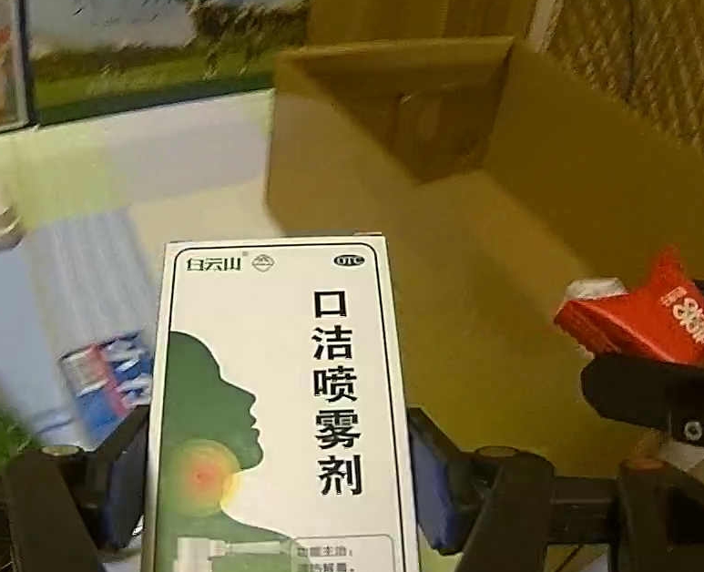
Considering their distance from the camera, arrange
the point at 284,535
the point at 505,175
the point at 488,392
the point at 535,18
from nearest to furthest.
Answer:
the point at 284,535
the point at 488,392
the point at 505,175
the point at 535,18

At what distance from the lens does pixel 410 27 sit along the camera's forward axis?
2.972 feet

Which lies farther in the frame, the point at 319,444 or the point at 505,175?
the point at 505,175

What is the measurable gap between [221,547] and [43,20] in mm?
511

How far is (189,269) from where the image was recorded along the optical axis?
15.3cm

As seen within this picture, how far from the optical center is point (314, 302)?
150mm

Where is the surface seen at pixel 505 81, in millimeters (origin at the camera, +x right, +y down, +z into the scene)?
(130, -167, 537)

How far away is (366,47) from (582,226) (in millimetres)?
214

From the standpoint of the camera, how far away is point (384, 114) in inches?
19.47

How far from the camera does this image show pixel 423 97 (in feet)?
1.641

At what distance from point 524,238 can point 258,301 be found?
0.415 meters

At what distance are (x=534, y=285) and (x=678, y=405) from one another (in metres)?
0.345

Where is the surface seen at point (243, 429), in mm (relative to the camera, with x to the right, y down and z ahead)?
(-21, 29, 133)

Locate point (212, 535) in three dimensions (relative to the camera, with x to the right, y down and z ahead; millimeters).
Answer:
(-26, 47, 121)

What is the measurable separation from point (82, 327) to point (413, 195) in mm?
217

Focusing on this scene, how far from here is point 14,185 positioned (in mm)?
484

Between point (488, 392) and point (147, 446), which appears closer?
point (147, 446)

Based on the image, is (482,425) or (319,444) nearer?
(319,444)

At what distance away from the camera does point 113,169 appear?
0.518 meters

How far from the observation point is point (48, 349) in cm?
37.3

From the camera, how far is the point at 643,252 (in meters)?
0.462

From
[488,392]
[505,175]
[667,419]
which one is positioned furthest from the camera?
[505,175]

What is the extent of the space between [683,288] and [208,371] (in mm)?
134
